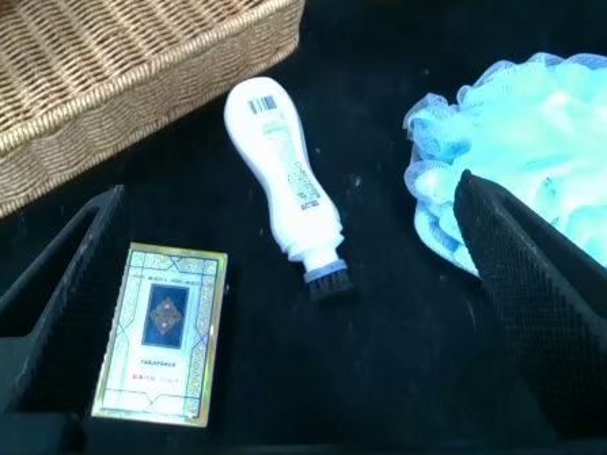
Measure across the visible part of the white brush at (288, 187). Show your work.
Physical size ≈ 13.4 cm
Edge pixels: (246, 82), (324, 274)
Size in pixels = √((324 - 246)² + (274 - 82)²) = 207 px
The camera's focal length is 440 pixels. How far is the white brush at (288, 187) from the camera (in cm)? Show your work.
Depth = focal length · physical size / size in pixels = 440 · 13.4 / 207 = 28.5 cm
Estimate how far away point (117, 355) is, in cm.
24.0
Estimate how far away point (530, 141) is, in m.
0.223
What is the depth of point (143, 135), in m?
0.304
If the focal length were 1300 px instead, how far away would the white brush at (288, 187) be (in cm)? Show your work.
Depth = focal length · physical size / size in pixels = 1300 · 13.4 / 207 = 84.2 cm
